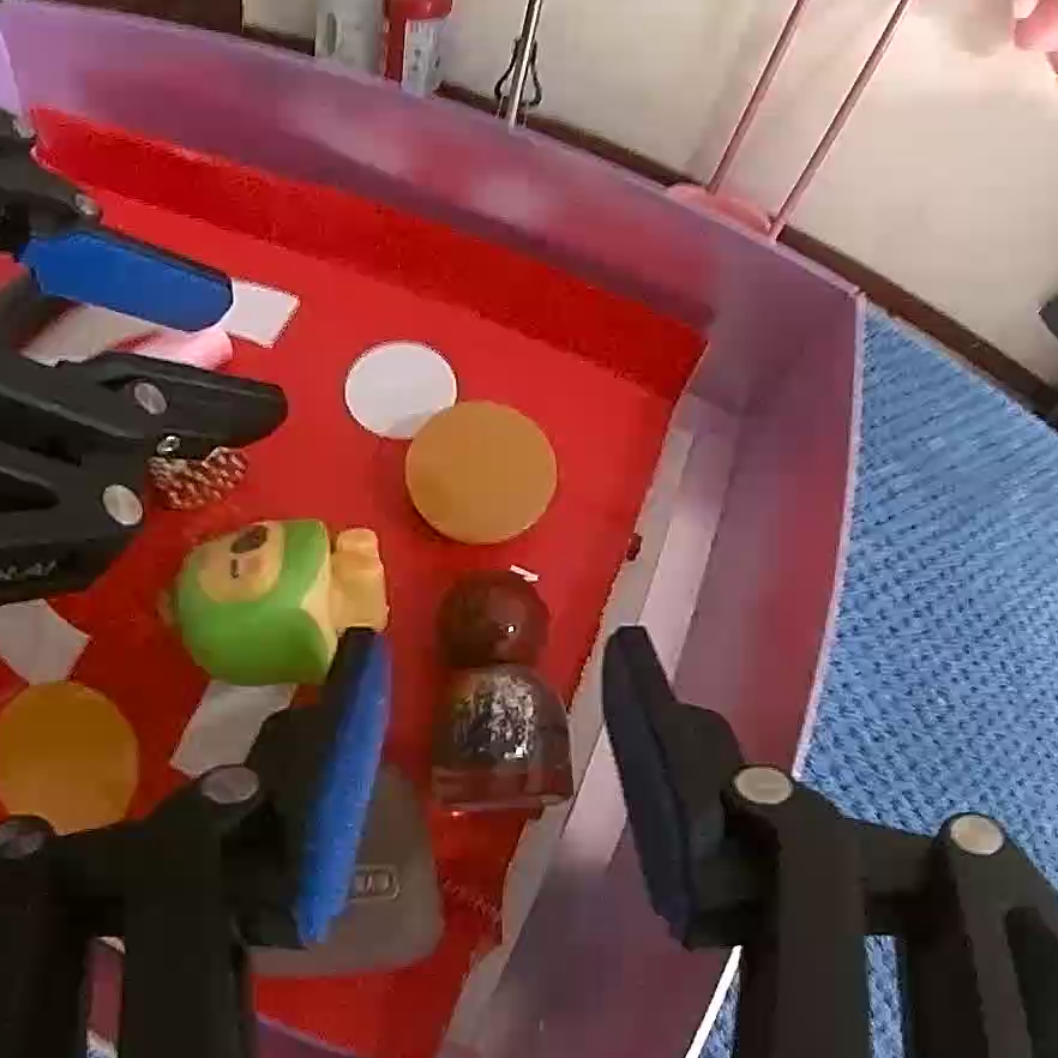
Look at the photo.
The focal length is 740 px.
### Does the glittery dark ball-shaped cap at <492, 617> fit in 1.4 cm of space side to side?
no

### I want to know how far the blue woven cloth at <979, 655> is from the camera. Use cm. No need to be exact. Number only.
21

